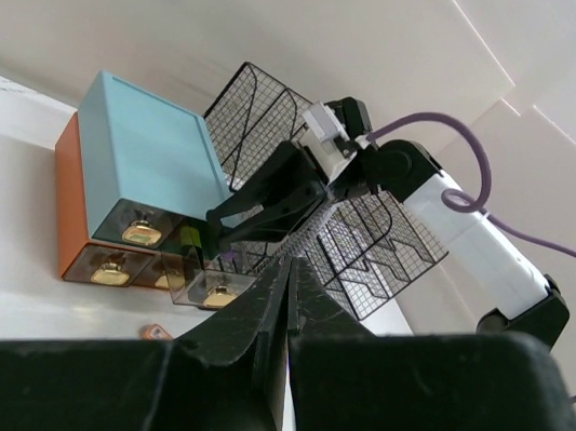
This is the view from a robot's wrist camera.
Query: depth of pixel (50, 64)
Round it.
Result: Around 27 inches.
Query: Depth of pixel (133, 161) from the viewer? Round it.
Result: Around 19 inches.
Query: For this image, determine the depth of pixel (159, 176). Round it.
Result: Around 19 inches.
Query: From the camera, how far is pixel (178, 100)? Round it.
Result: Around 31 inches.
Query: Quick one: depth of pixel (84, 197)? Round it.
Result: Around 19 inches.
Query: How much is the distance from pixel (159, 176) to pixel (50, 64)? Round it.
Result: Around 14 inches.
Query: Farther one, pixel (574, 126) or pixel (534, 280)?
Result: Pixel (574, 126).
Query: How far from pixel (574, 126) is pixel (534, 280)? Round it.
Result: Around 39 inches.
